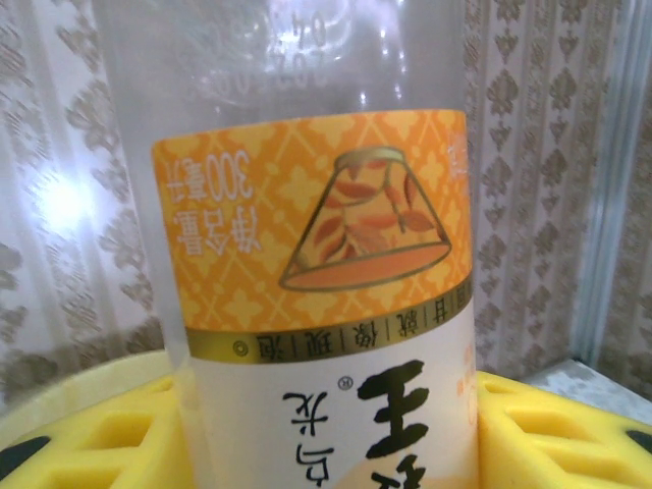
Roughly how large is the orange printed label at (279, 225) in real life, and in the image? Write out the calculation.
Real size ≈ 4.4 cm
Edge pixels: (168, 238), (469, 205)
Apparent size = √((469 - 168)² + (238 - 205)²) = 303 px
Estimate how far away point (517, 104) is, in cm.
64.4
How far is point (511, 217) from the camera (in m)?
0.710
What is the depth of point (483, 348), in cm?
77.4
